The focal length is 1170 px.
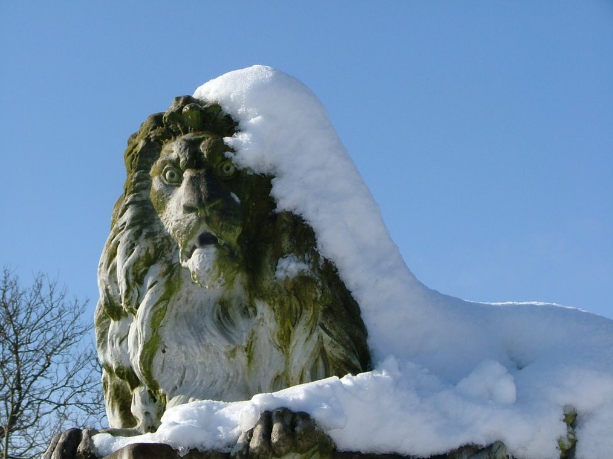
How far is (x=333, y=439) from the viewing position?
4.58 m

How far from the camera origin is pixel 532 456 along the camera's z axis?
4922mm

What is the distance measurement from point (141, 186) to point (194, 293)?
58cm

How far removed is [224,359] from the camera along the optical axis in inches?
203

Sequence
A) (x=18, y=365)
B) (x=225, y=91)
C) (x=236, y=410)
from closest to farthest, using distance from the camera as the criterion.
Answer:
(x=236, y=410) → (x=225, y=91) → (x=18, y=365)

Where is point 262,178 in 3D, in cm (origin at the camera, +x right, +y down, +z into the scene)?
(-20, -23, 531)

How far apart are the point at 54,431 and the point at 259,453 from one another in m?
10.7

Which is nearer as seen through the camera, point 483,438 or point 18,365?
point 483,438

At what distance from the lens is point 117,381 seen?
5.38 metres

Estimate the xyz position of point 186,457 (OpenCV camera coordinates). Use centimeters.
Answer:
(-45, 85, 439)

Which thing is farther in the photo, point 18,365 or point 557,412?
point 18,365

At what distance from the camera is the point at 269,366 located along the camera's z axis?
16.9 ft

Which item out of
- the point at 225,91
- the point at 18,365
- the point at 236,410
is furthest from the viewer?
the point at 18,365

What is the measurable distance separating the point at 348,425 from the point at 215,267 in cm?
92

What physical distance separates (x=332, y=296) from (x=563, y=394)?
108cm

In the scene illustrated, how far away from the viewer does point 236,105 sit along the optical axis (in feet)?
17.8

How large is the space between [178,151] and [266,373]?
3.48 feet

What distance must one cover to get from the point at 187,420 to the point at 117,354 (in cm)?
94

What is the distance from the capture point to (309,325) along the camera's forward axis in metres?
5.11

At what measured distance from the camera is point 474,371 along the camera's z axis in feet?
16.7

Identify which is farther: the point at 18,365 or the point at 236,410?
the point at 18,365

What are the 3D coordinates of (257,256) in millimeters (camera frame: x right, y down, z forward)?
(-220, 120, 5242)

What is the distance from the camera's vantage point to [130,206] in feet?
17.6
